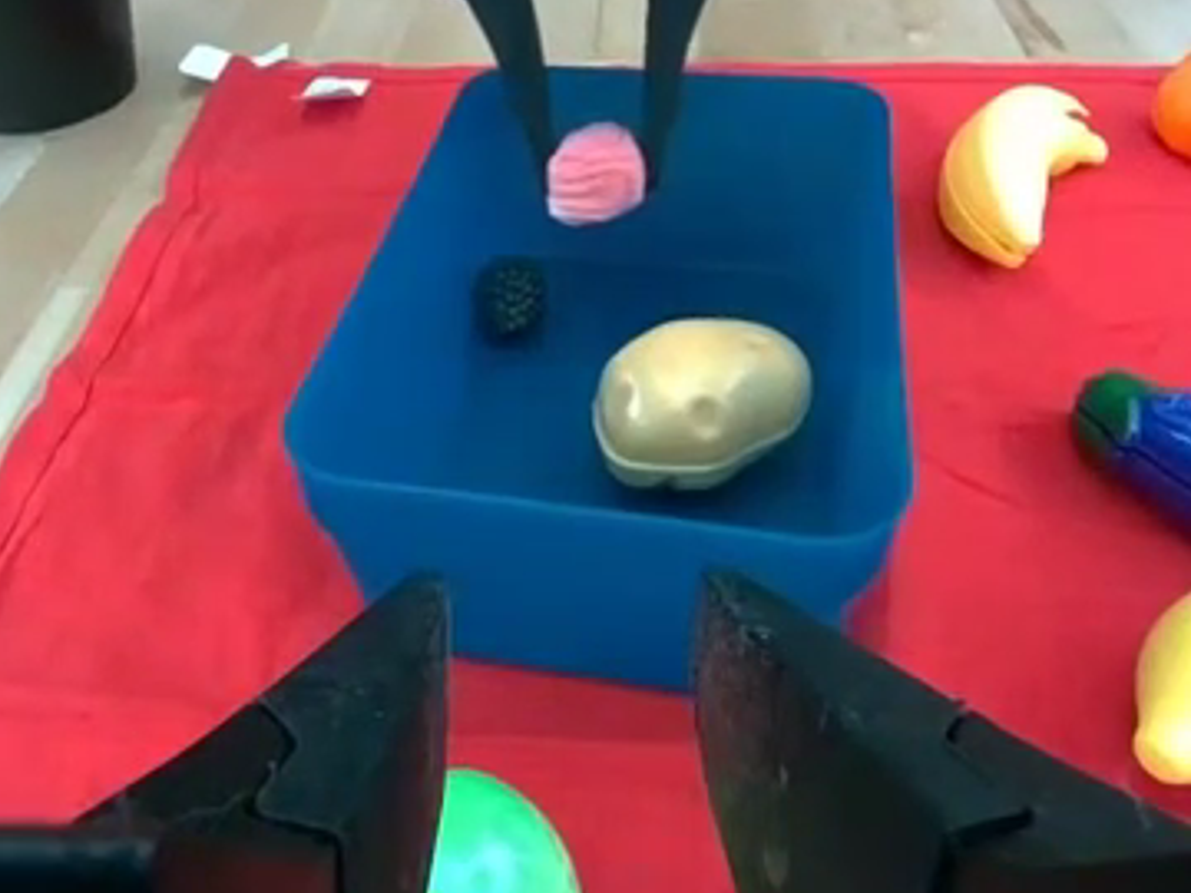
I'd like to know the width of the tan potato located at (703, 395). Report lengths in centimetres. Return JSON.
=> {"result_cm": 5.4}
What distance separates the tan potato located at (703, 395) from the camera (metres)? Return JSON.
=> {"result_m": 0.269}
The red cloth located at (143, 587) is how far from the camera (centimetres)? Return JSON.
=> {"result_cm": 27.7}
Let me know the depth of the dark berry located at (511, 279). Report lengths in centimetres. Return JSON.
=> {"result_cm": 33.8}
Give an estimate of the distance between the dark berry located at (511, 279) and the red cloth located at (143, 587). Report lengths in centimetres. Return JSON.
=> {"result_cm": 14.5}
